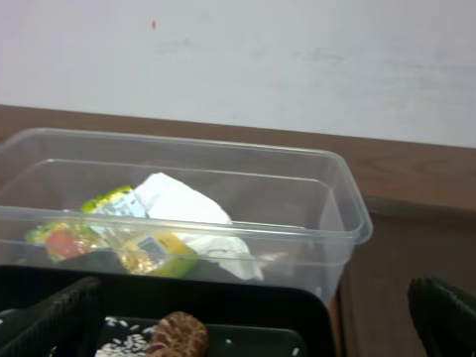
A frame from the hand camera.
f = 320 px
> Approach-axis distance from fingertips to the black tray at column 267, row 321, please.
Around 11.4 centimetres forward.
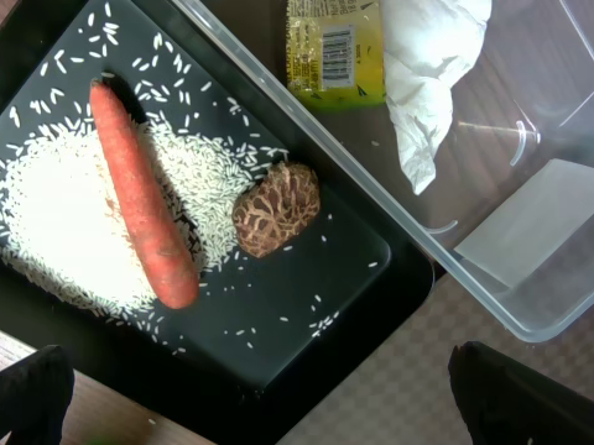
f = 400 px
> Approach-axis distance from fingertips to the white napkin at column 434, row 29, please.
Around 17.2 centimetres forward.
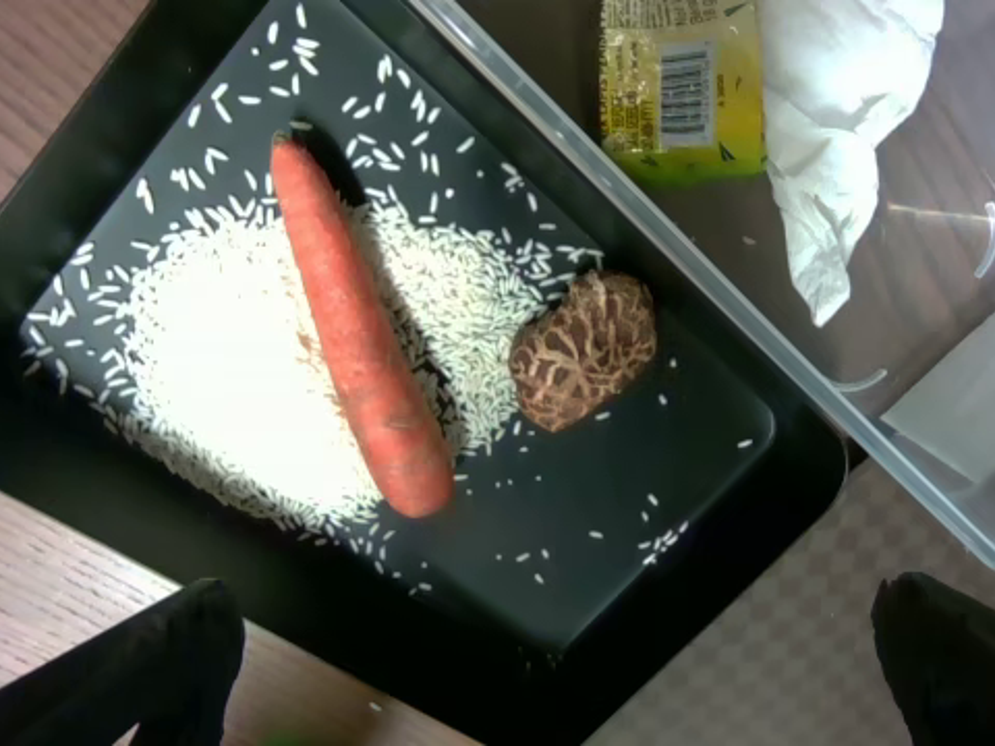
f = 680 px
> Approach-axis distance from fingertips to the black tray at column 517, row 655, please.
Around 15.0 centimetres forward.
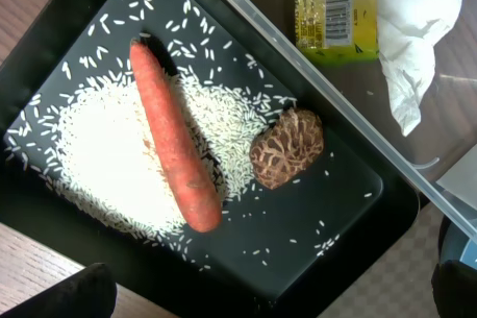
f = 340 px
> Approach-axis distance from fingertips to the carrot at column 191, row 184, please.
Around 12.7 centimetres forward.
